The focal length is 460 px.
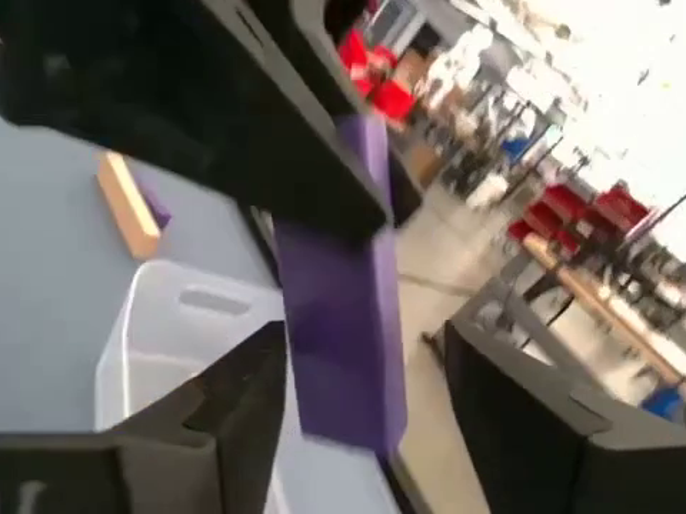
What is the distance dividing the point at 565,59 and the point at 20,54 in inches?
198.11

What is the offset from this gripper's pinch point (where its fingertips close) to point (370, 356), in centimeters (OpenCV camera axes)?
(0.1, 0.3, -0.6)

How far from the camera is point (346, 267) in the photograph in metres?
0.100

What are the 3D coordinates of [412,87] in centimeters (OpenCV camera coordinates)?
(49.4, -122.0, 335.7)

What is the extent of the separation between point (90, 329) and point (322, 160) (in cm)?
29.1

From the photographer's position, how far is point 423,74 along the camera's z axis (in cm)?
338.9

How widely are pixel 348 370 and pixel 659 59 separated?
4701 millimetres

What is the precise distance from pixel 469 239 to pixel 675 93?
2180 mm

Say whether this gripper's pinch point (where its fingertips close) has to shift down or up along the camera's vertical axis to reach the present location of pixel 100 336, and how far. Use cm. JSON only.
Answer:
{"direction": "down", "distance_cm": 3.6}

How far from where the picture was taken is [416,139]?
3.633 meters

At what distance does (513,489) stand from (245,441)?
0.147ft

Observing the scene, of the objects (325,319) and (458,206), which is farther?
(458,206)

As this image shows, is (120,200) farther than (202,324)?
Yes

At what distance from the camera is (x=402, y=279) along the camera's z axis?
10.815 ft

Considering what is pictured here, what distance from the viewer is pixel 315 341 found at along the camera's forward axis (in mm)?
107

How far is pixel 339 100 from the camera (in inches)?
4.10

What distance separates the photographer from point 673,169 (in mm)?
3512

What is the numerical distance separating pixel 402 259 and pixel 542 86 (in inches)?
91.33

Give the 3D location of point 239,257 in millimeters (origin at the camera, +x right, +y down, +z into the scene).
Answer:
(-115, 1, 503)

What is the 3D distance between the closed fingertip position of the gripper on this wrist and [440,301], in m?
3.407

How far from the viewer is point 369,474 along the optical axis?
1.234 feet

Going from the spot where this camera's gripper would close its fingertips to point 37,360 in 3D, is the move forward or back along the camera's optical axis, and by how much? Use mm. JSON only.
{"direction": "forward", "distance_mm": 161}

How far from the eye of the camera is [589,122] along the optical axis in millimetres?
4075

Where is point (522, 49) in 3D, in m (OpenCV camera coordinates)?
(1.724, -2.007, 4.533)

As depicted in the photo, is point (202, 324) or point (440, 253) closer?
point (202, 324)

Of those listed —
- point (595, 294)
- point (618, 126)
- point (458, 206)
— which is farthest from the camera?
point (458, 206)

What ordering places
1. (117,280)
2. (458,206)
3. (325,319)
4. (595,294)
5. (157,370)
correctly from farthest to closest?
(458,206)
(595,294)
(117,280)
(157,370)
(325,319)
